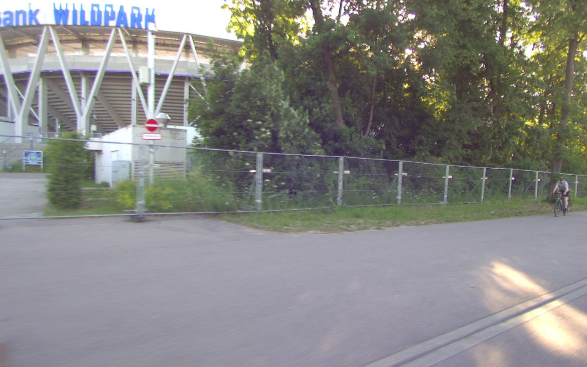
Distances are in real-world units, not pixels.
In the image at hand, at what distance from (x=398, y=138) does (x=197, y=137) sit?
540 inches

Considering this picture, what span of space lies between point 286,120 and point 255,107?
153 cm

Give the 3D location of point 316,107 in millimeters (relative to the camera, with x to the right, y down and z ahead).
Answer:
(1066, -3335, 18013)

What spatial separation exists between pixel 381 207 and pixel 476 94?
446 inches

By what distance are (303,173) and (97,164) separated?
1680cm

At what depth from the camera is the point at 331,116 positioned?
56.0ft

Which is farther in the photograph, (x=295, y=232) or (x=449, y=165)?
(x=449, y=165)

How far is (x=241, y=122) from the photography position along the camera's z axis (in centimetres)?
1384

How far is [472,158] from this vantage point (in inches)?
933

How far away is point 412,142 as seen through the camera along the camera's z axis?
22.9m

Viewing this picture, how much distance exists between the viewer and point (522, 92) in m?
26.8

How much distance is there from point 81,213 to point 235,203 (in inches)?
167

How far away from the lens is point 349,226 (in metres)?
10.5

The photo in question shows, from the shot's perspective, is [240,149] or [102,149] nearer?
[240,149]

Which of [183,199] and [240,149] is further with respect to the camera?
[240,149]

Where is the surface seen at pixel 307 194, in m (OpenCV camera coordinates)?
(0.50, 0.40, 14.07)

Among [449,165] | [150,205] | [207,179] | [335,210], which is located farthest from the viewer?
[449,165]

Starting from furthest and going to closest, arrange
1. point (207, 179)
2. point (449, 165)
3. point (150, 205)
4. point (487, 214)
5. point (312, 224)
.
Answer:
point (449, 165) → point (487, 214) → point (207, 179) → point (150, 205) → point (312, 224)

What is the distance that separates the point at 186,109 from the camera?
14.4 metres

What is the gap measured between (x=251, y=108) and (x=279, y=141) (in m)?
1.61

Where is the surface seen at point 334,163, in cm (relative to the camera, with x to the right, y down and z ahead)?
(169, -77, 1598)

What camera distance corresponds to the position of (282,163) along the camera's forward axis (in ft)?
45.8

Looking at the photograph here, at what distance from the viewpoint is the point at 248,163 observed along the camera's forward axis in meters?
13.5
